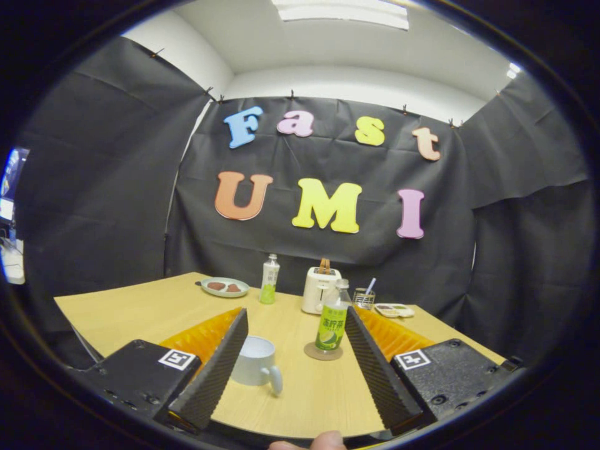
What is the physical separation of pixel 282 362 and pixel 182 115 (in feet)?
4.894

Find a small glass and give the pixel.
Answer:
(364, 298)

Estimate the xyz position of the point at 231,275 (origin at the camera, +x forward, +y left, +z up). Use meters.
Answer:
(0.979, 0.357, -0.304)

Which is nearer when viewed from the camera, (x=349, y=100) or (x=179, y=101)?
(x=179, y=101)

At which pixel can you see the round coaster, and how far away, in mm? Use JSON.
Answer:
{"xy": [323, 355], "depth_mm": 383}

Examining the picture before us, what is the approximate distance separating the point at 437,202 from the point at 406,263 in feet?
1.408

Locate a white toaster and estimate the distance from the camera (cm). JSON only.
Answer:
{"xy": [320, 289], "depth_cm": 66.7}

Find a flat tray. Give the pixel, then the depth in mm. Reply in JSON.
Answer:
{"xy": [394, 310], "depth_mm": 677}

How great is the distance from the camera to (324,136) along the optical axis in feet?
3.506

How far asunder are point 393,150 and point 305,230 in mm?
756

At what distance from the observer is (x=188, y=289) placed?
2.237 ft

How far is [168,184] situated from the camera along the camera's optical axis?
38.64 inches

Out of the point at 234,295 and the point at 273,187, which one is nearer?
the point at 234,295

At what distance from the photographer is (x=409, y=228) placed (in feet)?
3.107

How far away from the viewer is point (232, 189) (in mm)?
1058

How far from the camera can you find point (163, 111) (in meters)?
0.788

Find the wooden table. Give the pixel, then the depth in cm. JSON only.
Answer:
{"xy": [144, 312], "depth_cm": 37.9}

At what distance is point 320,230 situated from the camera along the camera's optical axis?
1013 millimetres

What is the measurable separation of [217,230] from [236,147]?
23.07 inches

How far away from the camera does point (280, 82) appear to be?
3.911ft

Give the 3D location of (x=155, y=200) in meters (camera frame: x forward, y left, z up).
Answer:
(0.905, 0.809, 0.164)

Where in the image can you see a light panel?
(340, 11)
